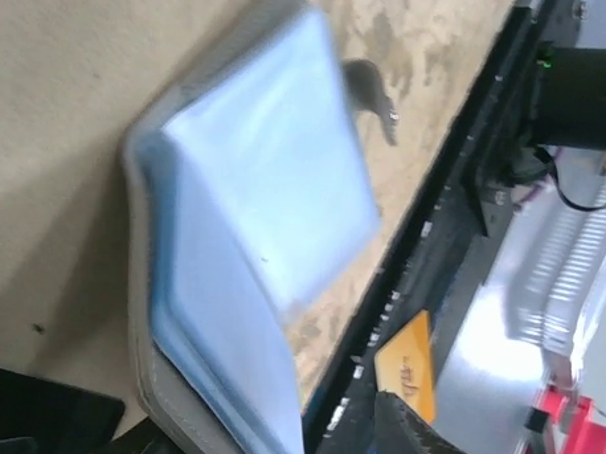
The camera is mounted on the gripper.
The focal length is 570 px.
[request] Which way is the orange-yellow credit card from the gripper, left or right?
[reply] right
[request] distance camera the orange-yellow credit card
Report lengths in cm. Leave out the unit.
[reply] 33.3
